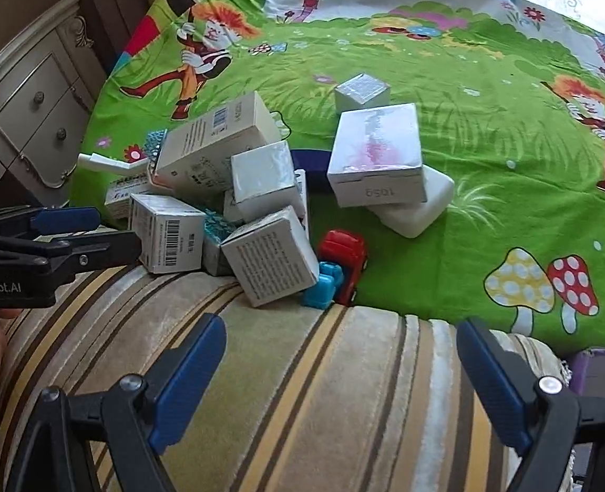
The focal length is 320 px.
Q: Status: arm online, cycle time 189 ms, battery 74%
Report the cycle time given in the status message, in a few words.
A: 189 ms
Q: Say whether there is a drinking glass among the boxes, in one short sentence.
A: No, there is no drinking glass among the boxes.
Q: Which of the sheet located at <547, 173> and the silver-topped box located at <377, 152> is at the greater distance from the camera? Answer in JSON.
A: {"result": "sheet"}
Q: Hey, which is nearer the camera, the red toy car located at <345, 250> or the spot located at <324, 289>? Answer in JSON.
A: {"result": "spot located at <324, 289>"}
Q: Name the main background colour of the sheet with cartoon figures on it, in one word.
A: Green
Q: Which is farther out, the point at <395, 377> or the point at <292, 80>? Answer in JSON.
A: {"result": "point at <292, 80>"}
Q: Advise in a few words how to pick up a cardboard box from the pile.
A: Grip opposite sides gently, without crushing.
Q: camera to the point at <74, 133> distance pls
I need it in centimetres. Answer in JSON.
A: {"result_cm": 60.0}
